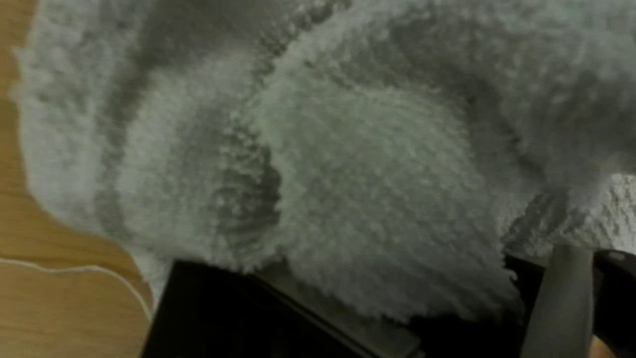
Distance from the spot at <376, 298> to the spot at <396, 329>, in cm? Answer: 0.8 cm
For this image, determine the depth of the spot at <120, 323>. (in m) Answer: 0.130 m
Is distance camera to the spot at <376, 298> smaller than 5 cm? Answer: No
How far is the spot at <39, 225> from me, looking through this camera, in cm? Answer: 12.0 cm
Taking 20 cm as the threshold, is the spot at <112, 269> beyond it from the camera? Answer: No
